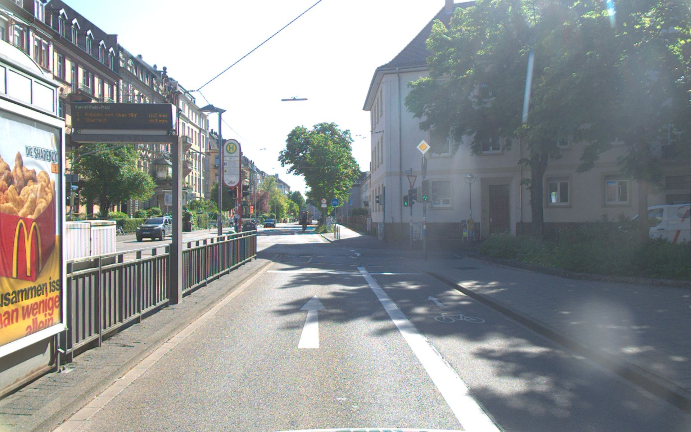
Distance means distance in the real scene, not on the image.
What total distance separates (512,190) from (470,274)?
781 inches

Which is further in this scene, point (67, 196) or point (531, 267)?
point (531, 267)

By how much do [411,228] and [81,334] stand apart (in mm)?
31023

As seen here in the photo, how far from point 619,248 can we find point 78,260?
1087 cm

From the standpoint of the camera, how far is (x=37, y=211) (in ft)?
16.0

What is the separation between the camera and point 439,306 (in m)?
10.4

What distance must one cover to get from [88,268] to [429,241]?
29.0 meters

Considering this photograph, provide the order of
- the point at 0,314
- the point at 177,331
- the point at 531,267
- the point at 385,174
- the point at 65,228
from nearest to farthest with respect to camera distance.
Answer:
1. the point at 0,314
2. the point at 65,228
3. the point at 177,331
4. the point at 531,267
5. the point at 385,174

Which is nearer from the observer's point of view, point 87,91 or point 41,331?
point 41,331

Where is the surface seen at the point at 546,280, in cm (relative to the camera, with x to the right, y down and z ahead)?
(441, 146, 1309)

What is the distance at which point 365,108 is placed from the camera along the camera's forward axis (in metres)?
47.8

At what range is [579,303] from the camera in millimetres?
9910

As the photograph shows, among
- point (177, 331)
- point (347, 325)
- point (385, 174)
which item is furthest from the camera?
point (385, 174)

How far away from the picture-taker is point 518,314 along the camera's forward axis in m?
9.34

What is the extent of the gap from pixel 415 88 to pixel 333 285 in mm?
17858

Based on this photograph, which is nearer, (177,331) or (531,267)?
(177,331)

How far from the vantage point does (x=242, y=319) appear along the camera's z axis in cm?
901

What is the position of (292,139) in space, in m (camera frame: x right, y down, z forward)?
(-7.66, -9.08, 76.36)

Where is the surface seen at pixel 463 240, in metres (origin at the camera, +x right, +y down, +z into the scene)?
(6.26, 1.49, 32.56)

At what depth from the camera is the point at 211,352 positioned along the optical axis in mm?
6678

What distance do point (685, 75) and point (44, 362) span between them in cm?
1561

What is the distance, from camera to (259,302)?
1092 centimetres

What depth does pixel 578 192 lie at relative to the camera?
105ft
